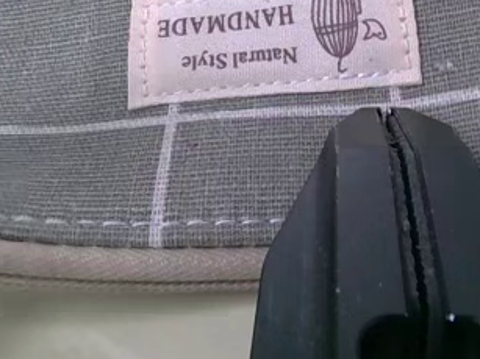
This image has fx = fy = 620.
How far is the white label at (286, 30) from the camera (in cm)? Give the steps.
Real span ≈ 5.3 cm
Edges: (128, 44), (414, 19)
Span in the image = √((414 - 128)² + (44 - 19)²) = 287 px
Distance from the camera = focal length · real span / span in the image = 620 · 5.3 / 287 = 11.4 cm
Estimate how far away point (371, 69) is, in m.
0.104
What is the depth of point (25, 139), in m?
0.111
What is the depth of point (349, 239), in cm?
6.4
